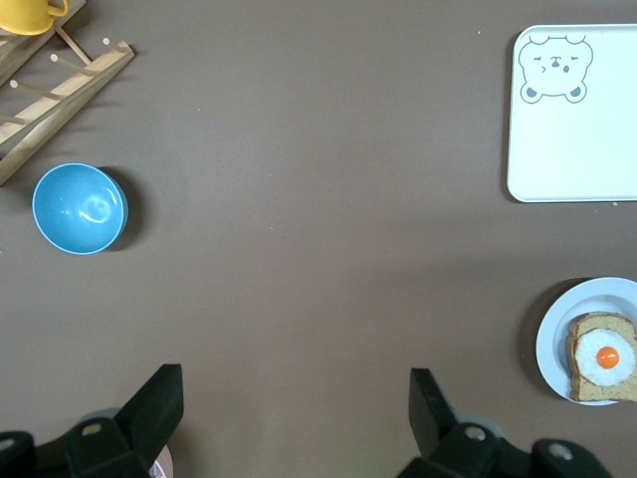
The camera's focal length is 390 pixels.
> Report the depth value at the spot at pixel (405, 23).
roughly 586 mm
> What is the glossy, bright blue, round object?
It is a bowl.
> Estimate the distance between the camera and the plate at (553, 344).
roughly 637 mm
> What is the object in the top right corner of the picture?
It is a white tray with a cartoon bear drawn on it.
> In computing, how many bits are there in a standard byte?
A standard byte has eight bits.
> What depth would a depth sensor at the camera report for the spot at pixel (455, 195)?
roughly 623 mm
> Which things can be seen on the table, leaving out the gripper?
Bowl, wooden rack, yellow mug, tray, plate, bread, fried egg
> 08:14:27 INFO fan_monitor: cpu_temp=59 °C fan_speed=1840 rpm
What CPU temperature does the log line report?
The log line reports a CPU temperature of 59 °C.
